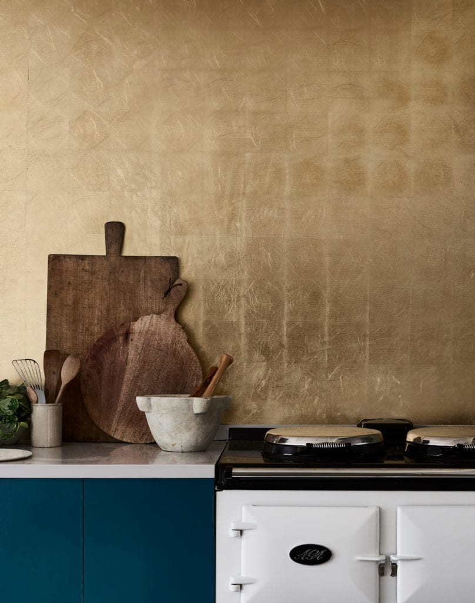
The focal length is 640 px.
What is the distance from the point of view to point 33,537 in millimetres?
1573

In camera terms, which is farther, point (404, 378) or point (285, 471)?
point (404, 378)

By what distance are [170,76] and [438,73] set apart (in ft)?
2.87

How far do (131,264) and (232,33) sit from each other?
82 cm

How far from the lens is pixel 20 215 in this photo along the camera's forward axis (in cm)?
210

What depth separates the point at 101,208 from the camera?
210cm

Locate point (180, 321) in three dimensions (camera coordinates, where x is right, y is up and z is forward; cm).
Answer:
(-18, -7, 209)

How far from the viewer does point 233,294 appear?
2.09m

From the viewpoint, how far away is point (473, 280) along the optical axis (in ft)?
6.83

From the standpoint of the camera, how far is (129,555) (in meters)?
1.56

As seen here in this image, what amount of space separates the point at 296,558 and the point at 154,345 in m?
0.83

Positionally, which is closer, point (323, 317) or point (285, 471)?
point (285, 471)

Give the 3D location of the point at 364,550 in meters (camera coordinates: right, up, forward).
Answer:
(0.29, -0.57, 1.47)

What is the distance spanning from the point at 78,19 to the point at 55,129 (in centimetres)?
37

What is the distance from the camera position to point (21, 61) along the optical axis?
6.93 ft

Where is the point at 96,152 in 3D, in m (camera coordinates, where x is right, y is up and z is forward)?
(-0.46, 0.49, 2.11)

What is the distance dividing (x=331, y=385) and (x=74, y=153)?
1.12 m

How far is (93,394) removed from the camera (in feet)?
6.64

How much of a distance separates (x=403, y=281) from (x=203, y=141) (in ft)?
2.59

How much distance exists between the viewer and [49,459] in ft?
5.55

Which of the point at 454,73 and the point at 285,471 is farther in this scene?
the point at 454,73
